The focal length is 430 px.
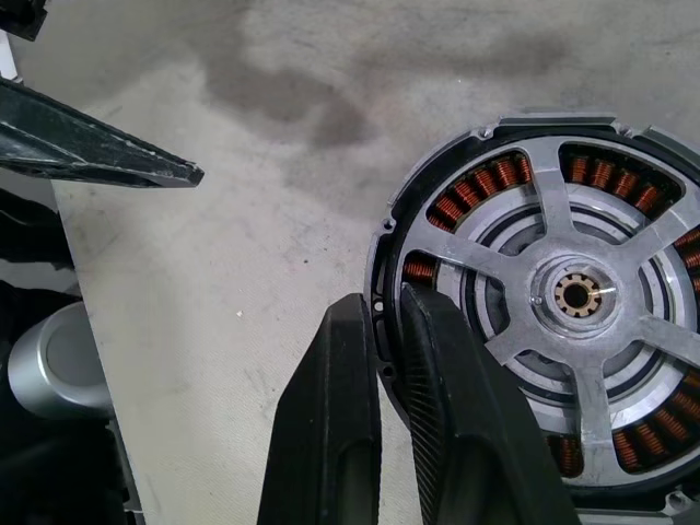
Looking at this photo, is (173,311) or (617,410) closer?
(617,410)

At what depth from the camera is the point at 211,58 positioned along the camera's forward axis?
18.4cm

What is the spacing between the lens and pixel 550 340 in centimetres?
9.1

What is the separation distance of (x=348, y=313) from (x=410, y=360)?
0.014 metres

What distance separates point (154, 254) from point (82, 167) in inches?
3.69

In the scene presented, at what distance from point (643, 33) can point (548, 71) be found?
30mm

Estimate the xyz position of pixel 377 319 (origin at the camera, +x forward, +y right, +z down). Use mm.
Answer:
(102, 8, 14)

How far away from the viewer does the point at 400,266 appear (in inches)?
3.96

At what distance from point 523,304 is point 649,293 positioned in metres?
0.028

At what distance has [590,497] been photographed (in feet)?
0.281

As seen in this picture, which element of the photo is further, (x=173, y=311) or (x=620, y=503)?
(x=173, y=311)

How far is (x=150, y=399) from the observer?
17.4cm

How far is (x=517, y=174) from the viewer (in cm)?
10.5

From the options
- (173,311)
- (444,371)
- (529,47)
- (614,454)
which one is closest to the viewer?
(444,371)

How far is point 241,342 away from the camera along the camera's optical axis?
0.164m

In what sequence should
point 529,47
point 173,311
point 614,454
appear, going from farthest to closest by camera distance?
point 173,311 > point 529,47 > point 614,454

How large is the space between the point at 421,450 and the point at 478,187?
6.3 centimetres

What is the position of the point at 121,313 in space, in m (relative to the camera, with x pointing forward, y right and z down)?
(0.184, -0.095, 0.022)

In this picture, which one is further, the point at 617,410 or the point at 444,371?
the point at 617,410

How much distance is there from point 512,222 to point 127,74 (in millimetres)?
185

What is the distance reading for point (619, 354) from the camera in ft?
0.303

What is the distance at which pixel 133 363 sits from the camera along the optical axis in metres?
0.179

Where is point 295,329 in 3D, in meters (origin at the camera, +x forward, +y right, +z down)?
(0.159, -0.018, 0.025)
